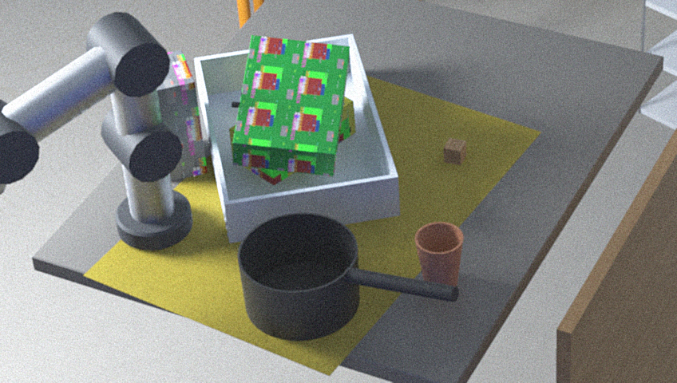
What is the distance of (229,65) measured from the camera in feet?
10.462

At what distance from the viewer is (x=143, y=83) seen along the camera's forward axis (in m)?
2.749

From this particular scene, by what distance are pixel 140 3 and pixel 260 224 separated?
7.159 ft

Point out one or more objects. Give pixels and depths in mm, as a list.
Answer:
- pot (309, 266): 2876 mm
- cup (440, 252): 2760 mm

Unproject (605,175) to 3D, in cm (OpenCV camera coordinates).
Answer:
(58.0, -3.6, 426.7)

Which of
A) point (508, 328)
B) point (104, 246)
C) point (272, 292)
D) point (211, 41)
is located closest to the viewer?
point (272, 292)

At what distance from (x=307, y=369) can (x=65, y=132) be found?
985 millimetres

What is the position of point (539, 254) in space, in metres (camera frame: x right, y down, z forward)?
(0.294, 0.093, 2.874)

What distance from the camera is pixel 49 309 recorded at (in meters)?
4.044

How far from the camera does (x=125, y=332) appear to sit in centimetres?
397.8

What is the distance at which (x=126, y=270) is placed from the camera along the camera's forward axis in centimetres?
290.1

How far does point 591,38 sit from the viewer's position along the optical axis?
183.52 inches

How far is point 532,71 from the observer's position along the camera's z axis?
3.218 m

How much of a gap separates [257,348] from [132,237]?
1039mm

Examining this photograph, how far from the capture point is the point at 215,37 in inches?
187.61

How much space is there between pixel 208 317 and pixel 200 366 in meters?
1.094

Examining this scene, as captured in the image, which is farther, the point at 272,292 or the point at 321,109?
the point at 321,109

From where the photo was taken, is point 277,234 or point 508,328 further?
point 508,328
